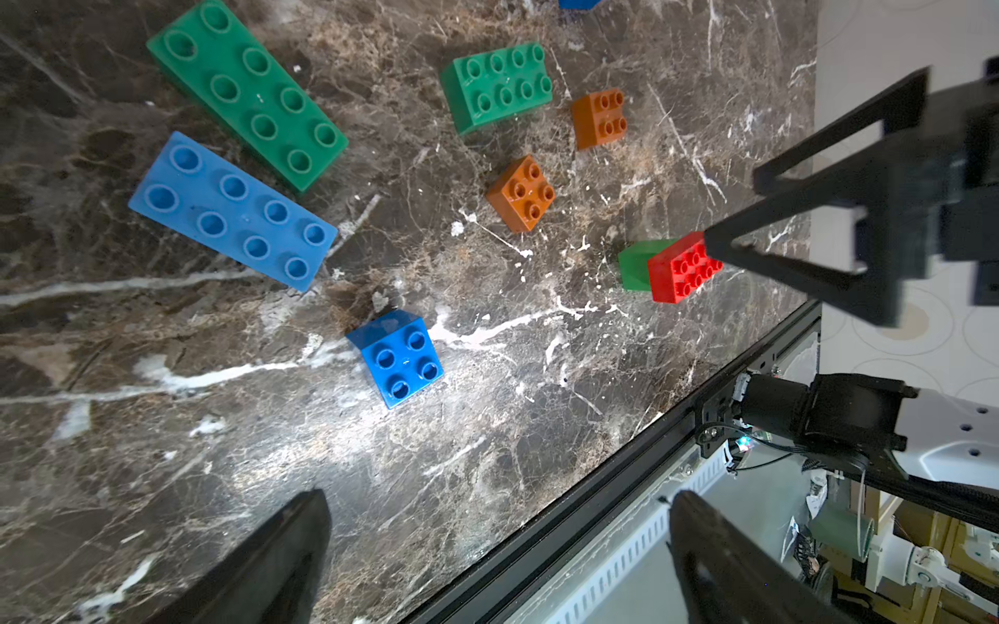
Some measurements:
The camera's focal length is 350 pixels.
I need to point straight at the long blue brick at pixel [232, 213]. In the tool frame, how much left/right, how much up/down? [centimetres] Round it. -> left: 11; up: 6
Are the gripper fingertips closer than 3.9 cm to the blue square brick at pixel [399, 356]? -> Nope
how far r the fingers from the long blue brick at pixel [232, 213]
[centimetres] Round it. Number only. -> 15
